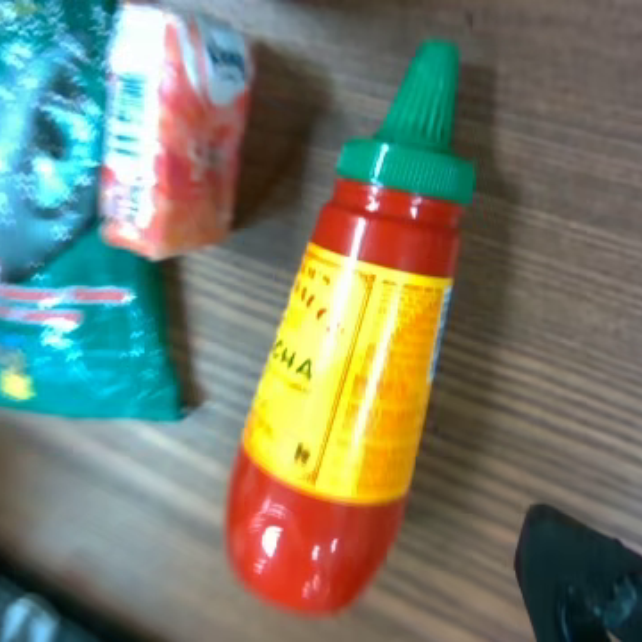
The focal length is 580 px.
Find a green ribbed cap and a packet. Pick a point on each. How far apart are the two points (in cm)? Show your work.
Green ribbed cap: pixel (405, 161), depth ≈ 15.8 cm
Packet: pixel (179, 81), depth ≈ 16.4 cm
Offset across the image ≈ 6.7 cm
Depth offset = 16.4 - 15.8 = 0.6 cm
Distance = sqrt(offset across the image^2 + depth offset^2) = sqrt(6.7^2 + 0.6^2) = 6.7 cm
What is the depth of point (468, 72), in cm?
17.9
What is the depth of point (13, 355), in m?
0.275
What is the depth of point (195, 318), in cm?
24.6
